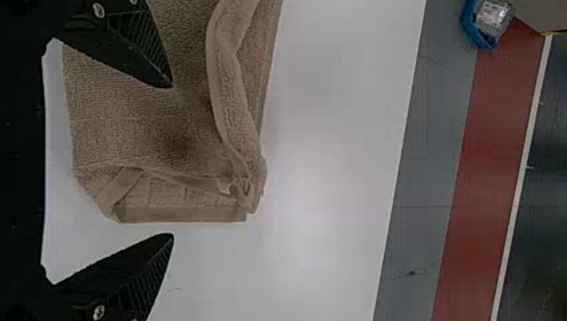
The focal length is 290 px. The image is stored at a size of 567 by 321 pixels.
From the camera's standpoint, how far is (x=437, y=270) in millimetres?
1864

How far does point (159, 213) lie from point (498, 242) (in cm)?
273.0

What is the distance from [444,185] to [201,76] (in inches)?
73.38

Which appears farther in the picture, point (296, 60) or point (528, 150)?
point (528, 150)

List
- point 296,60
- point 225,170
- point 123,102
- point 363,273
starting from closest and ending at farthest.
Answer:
point 123,102, point 225,170, point 296,60, point 363,273

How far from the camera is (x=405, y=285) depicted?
1708 millimetres

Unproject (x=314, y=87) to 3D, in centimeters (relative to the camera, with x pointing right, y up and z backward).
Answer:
(2.8, 7.5, -30.6)

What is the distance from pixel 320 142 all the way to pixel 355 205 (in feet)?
0.308

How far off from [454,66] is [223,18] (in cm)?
182.9

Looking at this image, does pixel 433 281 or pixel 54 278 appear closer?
pixel 54 278

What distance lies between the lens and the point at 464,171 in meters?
1.884

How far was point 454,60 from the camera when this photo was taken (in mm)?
1681

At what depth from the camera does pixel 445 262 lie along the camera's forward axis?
1.910 meters

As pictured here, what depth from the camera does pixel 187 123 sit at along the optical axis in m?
0.239

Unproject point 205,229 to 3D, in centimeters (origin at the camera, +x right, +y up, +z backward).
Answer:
(-7.7, -6.5, -26.9)

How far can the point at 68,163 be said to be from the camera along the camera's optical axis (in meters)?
0.214

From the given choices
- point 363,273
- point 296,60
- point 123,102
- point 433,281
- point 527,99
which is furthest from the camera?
point 527,99

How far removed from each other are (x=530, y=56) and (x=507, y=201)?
3.583ft

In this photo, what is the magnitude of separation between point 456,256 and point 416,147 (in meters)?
0.931

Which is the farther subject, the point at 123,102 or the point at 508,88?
the point at 508,88

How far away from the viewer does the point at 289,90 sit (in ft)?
0.959

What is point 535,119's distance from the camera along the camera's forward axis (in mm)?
2300

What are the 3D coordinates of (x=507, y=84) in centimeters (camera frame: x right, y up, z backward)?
(154.2, 52.2, -201.9)
